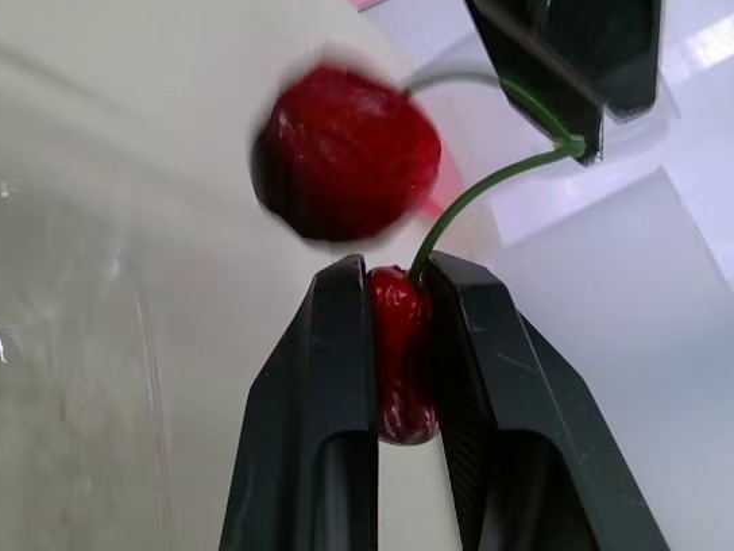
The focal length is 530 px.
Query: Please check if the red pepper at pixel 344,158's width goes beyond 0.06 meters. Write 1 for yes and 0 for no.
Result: 0
